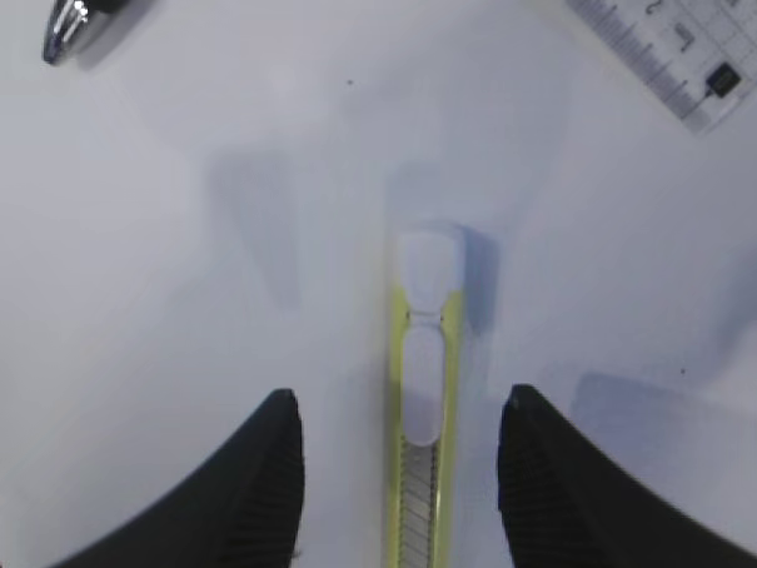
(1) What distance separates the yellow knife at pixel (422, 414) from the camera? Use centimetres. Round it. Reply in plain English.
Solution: From the viewpoint of this photo, the yellow knife at pixel (422, 414) is 13 cm away.
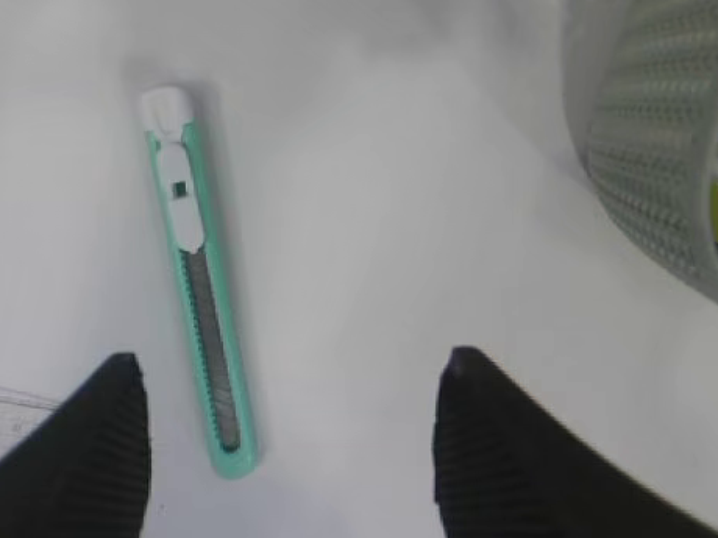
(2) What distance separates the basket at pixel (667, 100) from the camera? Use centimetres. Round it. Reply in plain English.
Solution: From the viewpoint of this photo, the basket at pixel (667, 100) is 18 cm away.
